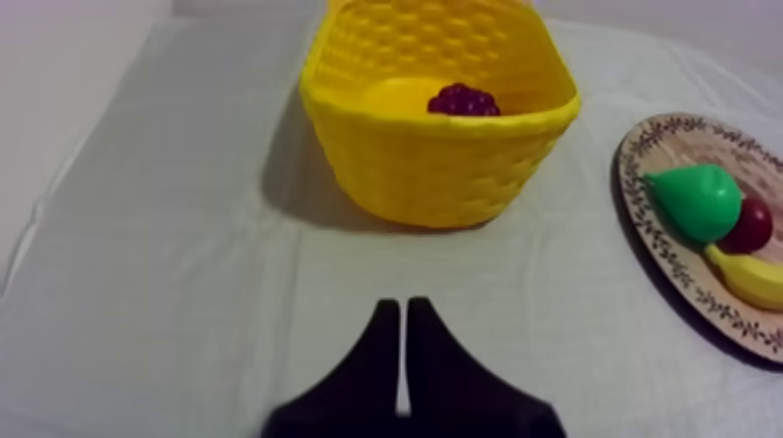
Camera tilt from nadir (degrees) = 40
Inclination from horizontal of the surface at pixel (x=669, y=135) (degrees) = 7
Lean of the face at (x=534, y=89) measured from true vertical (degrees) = 15
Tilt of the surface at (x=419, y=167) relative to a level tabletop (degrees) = 83
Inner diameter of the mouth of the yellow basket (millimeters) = 196
